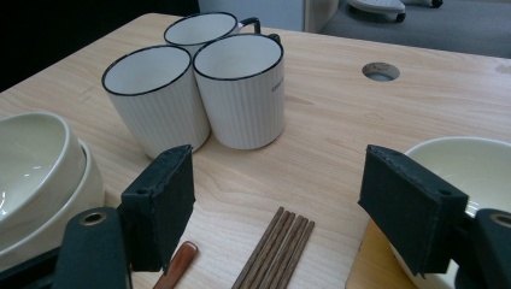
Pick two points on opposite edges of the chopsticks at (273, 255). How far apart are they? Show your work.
True span ≈ 3.4 cm
Endpoints: (256, 246), (294, 267)
Apparent span = sqrt((294 - 256)^2 + (267 - 246)^2) = 43 px
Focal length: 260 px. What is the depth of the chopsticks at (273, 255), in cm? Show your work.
Distance = focal length * true span / apparent span = 260 * 3.4 / 43 = 20.6 cm
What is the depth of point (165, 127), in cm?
25.2
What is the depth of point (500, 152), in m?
0.180
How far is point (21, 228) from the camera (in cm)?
16.8
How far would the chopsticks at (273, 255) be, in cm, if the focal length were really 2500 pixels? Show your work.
Distance = focal length * true span / apparent span = 2500 * 3.4 / 43 = 197.7 cm
